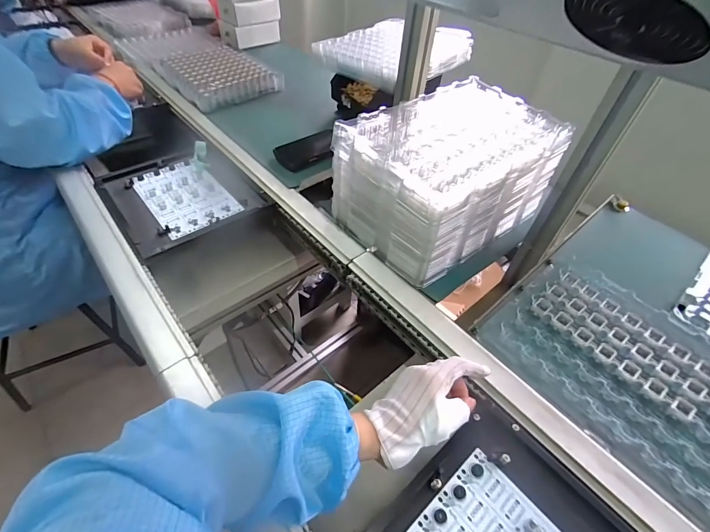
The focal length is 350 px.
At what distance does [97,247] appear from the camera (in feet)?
1.742

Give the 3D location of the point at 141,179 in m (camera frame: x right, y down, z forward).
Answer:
(-0.408, -0.166, 0.666)

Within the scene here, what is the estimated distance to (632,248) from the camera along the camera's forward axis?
2.009 feet

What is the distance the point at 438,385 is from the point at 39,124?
0.778 meters

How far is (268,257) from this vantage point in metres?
0.716

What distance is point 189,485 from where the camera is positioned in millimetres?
265

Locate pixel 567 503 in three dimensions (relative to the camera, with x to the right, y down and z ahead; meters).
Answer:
(0.211, 0.235, 0.345)

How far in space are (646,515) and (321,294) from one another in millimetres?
989

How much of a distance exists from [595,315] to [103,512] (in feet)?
1.818

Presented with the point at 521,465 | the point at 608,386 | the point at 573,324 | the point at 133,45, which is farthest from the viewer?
the point at 133,45

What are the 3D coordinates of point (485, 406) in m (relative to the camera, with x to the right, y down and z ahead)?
(0.151, 0.163, 0.403)

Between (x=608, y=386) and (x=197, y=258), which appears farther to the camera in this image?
(x=197, y=258)

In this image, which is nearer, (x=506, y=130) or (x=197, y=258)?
(x=506, y=130)

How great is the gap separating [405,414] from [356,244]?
29.8cm

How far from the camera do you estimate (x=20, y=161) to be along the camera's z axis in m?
0.618

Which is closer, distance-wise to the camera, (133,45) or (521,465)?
(521,465)

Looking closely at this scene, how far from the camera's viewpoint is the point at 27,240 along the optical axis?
0.747 meters

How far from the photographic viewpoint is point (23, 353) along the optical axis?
3.968 feet

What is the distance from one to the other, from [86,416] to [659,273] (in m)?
1.471

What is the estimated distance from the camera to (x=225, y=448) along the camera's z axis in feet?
0.978

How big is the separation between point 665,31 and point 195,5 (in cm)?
154.1

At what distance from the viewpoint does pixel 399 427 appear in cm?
33.9

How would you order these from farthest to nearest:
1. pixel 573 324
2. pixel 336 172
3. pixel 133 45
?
pixel 133 45 → pixel 336 172 → pixel 573 324
